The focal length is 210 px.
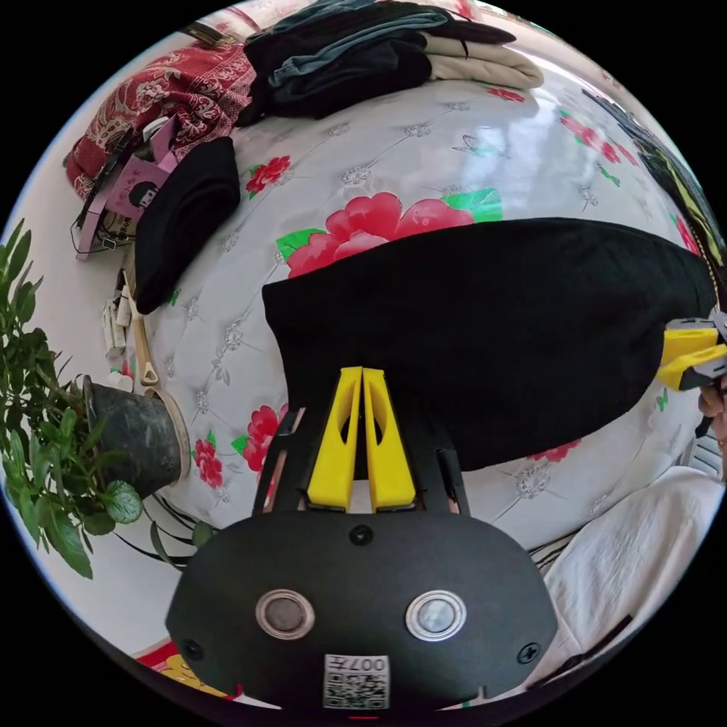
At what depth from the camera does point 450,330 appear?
0.16 meters

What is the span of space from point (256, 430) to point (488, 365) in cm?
25.0

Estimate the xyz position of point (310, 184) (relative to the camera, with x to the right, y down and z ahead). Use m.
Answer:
(-0.069, -0.232, 0.202)

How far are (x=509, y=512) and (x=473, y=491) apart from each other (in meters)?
0.05

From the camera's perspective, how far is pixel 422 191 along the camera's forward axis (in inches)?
6.65

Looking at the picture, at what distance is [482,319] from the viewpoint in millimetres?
152

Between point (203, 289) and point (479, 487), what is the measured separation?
425 millimetres

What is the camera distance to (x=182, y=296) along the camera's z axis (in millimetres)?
271

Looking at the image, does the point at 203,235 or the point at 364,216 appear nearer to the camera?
the point at 364,216

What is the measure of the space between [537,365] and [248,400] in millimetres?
295

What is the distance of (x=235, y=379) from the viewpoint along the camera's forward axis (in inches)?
9.18

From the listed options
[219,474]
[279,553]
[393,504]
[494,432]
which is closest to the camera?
[279,553]

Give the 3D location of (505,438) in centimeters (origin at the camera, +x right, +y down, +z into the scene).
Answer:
(11.7, 5.7, 15.0)

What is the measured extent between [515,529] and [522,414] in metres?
0.13

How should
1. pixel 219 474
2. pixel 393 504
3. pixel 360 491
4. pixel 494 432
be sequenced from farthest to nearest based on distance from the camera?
pixel 219 474 → pixel 360 491 → pixel 494 432 → pixel 393 504

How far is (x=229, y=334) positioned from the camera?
234 mm

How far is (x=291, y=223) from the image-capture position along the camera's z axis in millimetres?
208

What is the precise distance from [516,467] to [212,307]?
15.87 inches

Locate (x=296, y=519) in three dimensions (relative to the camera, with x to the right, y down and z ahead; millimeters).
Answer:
(-19, 41, 48)

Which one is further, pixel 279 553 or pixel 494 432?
pixel 494 432

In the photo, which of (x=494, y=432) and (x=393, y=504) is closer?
(x=393, y=504)

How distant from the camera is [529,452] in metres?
0.15

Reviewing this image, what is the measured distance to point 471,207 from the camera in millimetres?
157
